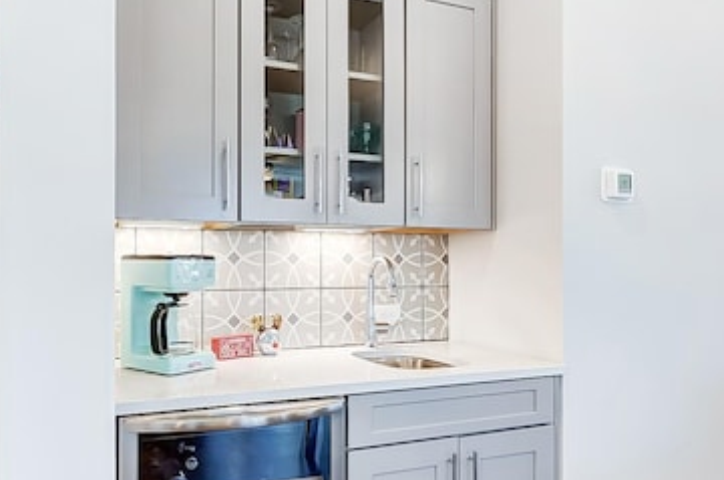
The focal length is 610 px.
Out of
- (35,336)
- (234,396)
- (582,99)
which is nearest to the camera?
(35,336)

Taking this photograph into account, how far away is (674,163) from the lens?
2405mm

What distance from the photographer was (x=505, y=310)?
239 cm

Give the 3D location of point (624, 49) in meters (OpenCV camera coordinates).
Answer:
(0.92, -0.67, 2.31)

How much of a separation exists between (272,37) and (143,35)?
459 millimetres

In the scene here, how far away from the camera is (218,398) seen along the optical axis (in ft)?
5.06

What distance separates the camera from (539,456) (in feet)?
6.78

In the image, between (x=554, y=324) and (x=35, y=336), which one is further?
(x=554, y=324)

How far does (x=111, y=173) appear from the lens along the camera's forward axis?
133cm

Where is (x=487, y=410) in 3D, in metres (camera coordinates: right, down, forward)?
(0.40, 0.55, 1.97)

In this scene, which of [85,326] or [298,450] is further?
[298,450]

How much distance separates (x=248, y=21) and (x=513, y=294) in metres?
1.36

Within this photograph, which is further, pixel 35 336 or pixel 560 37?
pixel 560 37

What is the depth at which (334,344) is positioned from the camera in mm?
2460

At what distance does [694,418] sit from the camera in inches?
94.8

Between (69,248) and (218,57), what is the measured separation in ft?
2.98

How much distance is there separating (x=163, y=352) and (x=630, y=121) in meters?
1.81

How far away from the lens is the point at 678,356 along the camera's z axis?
239 cm

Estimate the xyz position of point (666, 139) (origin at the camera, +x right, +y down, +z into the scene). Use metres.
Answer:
(1.11, -0.36, 2.39)

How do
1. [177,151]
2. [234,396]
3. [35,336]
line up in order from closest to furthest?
[35,336] → [234,396] → [177,151]

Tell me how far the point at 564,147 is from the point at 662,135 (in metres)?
0.48

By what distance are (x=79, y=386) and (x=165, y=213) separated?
2.26 ft

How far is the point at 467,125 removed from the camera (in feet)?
7.84
